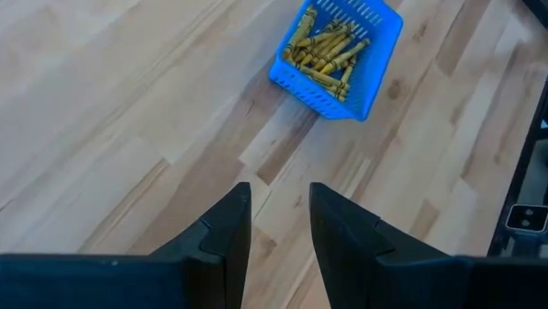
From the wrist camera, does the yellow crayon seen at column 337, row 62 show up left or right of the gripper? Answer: Right, that's it.
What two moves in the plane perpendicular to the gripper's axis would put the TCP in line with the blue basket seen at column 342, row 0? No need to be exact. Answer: It's 9 cm right and 10 cm up.
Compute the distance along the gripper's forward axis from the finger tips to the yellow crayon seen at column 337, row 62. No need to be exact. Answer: Looks like 27 cm.
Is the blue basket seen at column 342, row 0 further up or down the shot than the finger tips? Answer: The blue basket seen at column 342, row 0 is further up in the shot.
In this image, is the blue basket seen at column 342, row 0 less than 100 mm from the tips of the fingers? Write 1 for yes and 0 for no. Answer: 0
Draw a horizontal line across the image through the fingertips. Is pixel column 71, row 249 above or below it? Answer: Pixel column 71, row 249 appears below the fingertips in the image.
